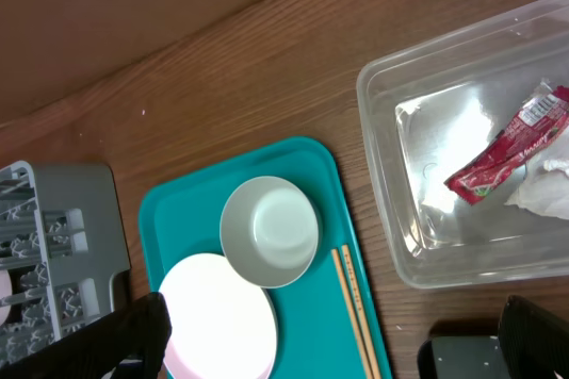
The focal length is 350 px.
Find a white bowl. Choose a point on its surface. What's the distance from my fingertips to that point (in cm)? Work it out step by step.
Where the fingertips would meet: at (331, 312), depth ≈ 9.5 cm
White bowl: at (267, 224), depth ≈ 41.9 cm
Forward = object depth − fingertip depth = 41.9 − 9.5 = 32.4 cm
Right of the fingertips ≈ -7.8 cm
Down from the fingertips ≈ 1.1 cm
Total distance = √(forward² + right² + down²) = √(32.4² + (-7.8)² + 1.1²) = 33.3 cm
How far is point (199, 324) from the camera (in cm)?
45.8
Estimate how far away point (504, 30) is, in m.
0.271
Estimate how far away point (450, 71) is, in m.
0.348
